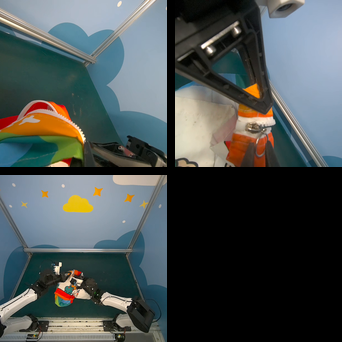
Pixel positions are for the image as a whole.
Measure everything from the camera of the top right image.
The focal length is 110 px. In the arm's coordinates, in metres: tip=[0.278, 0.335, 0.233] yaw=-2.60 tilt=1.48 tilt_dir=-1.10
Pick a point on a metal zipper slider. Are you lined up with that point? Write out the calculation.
Metal zipper slider: at (252, 127)
Going straight down, the gripper lands at: (256, 147)
Offset right in the image ≈ -0.011 m
Offset up in the image ≈ 0.010 m
Image right, in the arm's axes = (cos(yaw), sin(yaw)) = (cos(-2.60), sin(-2.60)) = (-0.857, -0.516)
Image up, in the arm's axes = (-sin(yaw), cos(yaw)) = (0.516, -0.857)
Move = offset right × image right + offset up × image up = -0.011 × (-0.857, -0.516) + 0.010 × (0.516, -0.857) = (0.015, -0.003) m
Goal = tip + move = (0.278, 0.335) + (0.015, -0.003) = (0.293, 0.332) m
Length of the move = √(0.015² + (-0.003)²) = 0.015 m
Lined up (within 0.02 m)? 0.015 < 0.02, so yes
